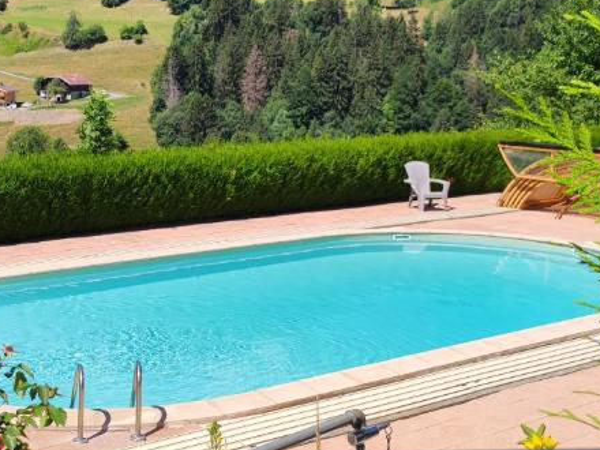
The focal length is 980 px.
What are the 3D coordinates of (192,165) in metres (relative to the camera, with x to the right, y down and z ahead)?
(-1.55, -0.86, 14.09)

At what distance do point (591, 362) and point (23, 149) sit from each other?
5366 cm

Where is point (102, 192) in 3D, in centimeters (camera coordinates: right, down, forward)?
(-271, -44, 1323)

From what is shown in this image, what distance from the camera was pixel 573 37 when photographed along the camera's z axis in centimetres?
2347

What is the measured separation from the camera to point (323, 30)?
224 ft

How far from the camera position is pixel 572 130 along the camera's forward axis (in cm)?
200

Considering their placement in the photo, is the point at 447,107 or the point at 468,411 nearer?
the point at 468,411

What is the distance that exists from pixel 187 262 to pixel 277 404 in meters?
5.60

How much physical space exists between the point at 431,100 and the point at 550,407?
150 ft

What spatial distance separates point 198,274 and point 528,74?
19.6 meters

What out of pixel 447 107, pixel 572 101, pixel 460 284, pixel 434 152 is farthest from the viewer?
pixel 447 107

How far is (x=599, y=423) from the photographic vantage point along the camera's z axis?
173 cm

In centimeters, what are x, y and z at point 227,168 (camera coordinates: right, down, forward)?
(-109, -84, 1446)

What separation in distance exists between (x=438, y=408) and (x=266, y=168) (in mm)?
8196

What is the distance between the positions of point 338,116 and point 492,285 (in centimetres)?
4262

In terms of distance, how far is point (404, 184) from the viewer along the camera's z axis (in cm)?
1680

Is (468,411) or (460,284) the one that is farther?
(460,284)

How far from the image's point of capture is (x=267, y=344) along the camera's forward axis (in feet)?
33.1

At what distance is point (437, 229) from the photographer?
14.2 metres

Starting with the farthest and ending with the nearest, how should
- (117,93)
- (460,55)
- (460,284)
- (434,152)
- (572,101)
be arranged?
(117,93) > (460,55) > (572,101) > (434,152) > (460,284)

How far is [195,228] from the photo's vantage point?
14021 mm

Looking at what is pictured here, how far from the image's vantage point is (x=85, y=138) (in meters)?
46.1

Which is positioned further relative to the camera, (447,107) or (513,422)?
(447,107)
